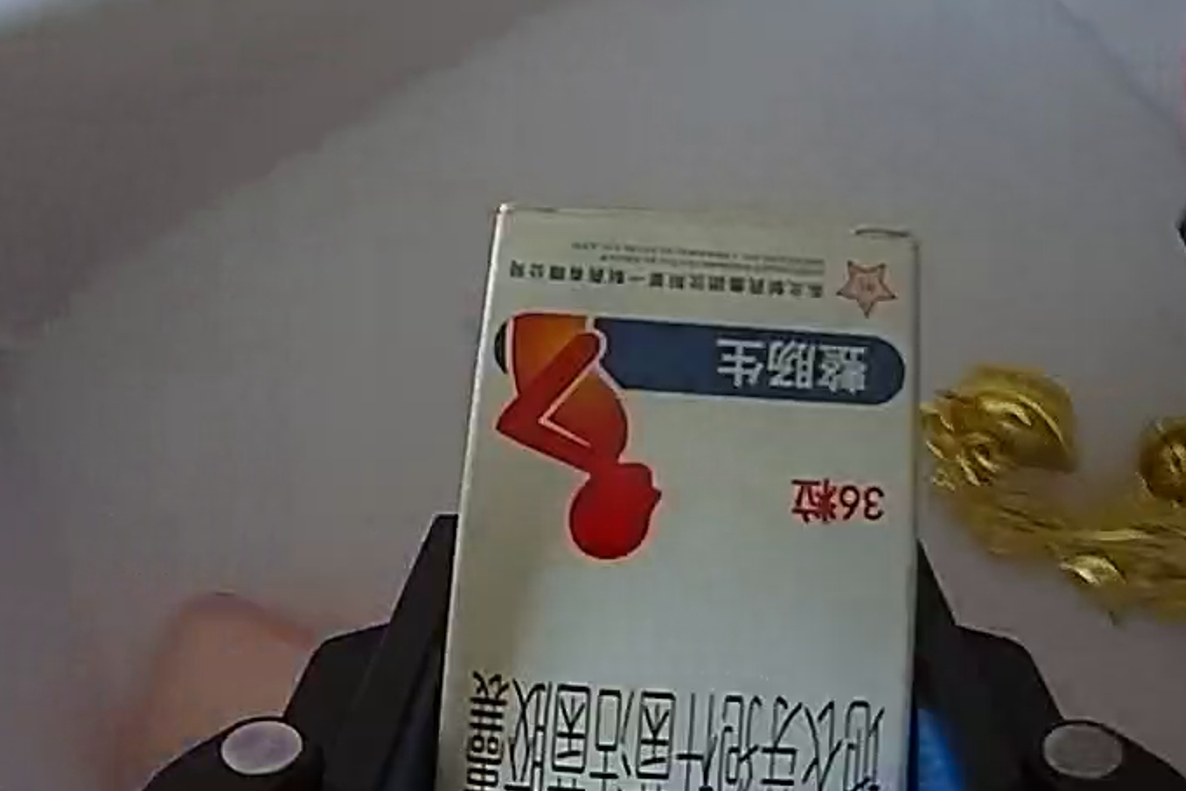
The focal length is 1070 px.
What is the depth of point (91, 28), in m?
0.177
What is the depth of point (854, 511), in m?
0.090
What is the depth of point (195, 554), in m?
0.217
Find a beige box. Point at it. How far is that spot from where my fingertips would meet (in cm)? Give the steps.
Where the fingertips would meet: pixel (665, 546), depth ≈ 13.1 cm
Beige box: pixel (678, 664), depth ≈ 8.5 cm
Ahead = object depth − fingertip depth = 8.5 − 13.1 = -4.6 cm
Right of the fingertips ≈ 0.1 cm
Down from the fingertips ≈ -0.2 cm
Distance = √(ahead² + right² + down²) = √((-4.6)² + 0.1² + (-0.2)²) = 4.6 cm
